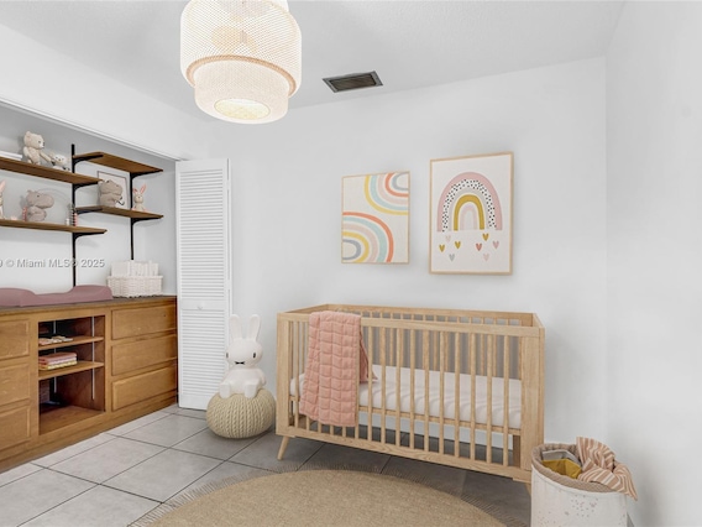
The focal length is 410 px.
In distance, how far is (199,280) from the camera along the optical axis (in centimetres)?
336

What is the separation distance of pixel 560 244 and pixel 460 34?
1344mm

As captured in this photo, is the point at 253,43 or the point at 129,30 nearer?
the point at 253,43

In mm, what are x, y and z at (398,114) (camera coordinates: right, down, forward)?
(334, -1051, 2927)

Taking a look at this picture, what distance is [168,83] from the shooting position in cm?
285

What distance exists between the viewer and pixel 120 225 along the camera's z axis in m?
3.69

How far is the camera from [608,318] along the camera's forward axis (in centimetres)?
238

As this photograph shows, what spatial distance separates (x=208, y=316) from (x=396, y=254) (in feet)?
5.29

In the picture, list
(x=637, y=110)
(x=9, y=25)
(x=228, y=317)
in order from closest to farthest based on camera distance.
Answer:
1. (x=637, y=110)
2. (x=9, y=25)
3. (x=228, y=317)

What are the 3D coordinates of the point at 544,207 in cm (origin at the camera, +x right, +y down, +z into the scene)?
(119, -35, 258)

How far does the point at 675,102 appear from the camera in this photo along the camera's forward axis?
4.57ft

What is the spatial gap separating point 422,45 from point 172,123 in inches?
81.8

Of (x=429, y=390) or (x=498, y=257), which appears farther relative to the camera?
(x=498, y=257)

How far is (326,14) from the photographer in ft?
6.72

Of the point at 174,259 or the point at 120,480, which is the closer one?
the point at 120,480

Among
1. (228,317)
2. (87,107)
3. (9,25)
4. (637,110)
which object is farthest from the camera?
(228,317)

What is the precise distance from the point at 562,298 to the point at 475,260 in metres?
0.56

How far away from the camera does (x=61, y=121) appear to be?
2.49m

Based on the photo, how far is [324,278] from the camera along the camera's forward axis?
10.3 ft

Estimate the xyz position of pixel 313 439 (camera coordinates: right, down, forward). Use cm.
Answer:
(-23, 107, 252)

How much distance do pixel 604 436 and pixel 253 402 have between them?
2.15 metres

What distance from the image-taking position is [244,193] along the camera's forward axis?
3.41 metres

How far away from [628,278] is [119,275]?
11.6 ft
